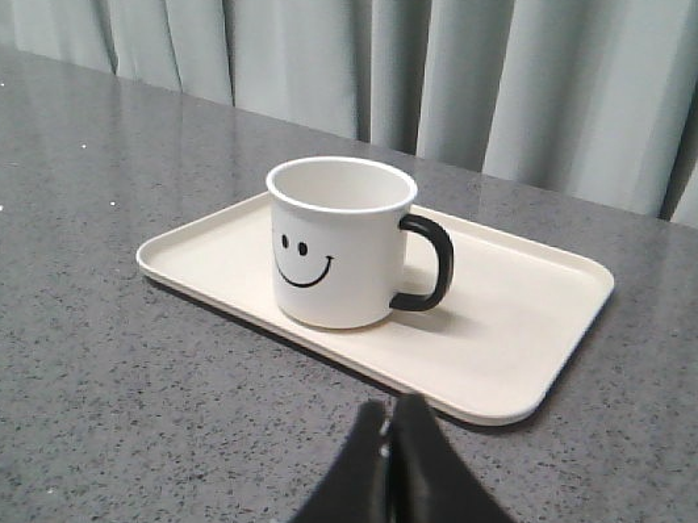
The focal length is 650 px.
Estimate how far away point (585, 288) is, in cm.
48.9
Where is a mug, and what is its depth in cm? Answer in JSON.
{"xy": [342, 218], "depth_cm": 36.5}
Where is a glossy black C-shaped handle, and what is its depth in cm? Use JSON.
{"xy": [412, 222], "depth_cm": 38.7}
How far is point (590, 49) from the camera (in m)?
0.62
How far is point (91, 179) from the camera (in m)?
0.61
